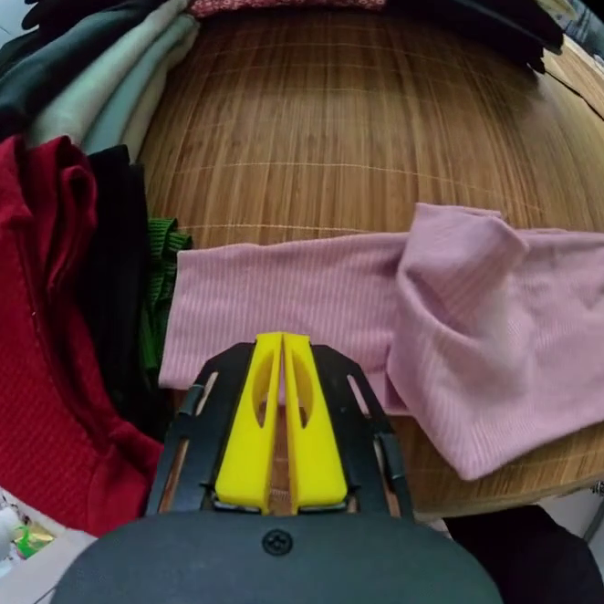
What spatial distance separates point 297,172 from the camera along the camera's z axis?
310 millimetres

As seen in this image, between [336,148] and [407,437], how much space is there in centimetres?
36.4

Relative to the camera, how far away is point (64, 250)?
0.156 metres

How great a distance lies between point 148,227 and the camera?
26.4 cm

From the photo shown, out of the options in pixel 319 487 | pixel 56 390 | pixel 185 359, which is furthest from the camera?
pixel 185 359

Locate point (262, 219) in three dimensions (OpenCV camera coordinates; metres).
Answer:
(-0.047, -0.101, 0.306)

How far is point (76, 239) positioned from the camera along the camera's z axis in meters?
0.167

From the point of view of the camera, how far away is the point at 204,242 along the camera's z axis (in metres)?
0.305

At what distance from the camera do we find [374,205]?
29.8cm

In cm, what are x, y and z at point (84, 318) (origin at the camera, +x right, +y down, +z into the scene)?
(-20.5, 0.8, 18.9)

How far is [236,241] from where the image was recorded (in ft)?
0.993

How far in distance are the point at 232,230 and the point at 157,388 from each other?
206 millimetres

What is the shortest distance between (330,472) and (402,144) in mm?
381

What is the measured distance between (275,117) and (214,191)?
145 millimetres

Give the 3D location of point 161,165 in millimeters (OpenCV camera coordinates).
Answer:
(-205, -216, 332)

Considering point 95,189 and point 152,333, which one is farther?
point 152,333

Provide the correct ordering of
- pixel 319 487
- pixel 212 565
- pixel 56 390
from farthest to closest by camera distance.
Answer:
1. pixel 56 390
2. pixel 319 487
3. pixel 212 565

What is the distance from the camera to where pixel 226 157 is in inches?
12.66

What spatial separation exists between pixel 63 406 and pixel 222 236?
25.1 centimetres

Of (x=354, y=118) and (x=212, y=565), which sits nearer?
(x=212, y=565)

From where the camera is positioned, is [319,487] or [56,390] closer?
[319,487]

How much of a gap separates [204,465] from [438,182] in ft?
1.226

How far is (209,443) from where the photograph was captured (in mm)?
65
